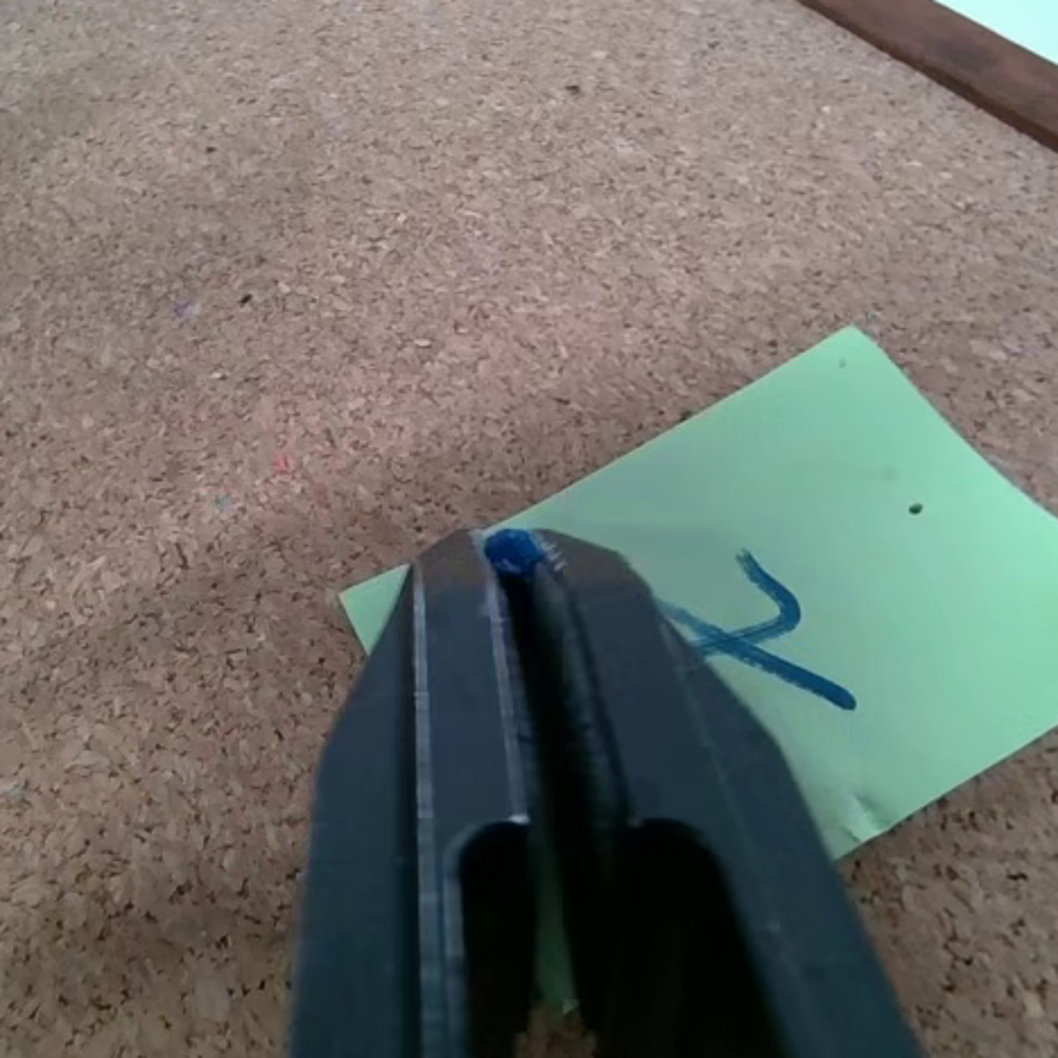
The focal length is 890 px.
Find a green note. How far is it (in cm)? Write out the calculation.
Position in the image: (837, 586)
Edge pixels: (691, 421), (1025, 745)
Span in the image = sqrt((1025 - 691)**2 + (745 - 421)**2) = 465 px
True span ~ 5.3 cm
Depth = focal length * true span / span in the image = 890 * 5.3 / 465 = 10.1 cm
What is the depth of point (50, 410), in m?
0.127
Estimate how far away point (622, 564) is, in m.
0.088
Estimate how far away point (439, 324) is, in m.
0.133
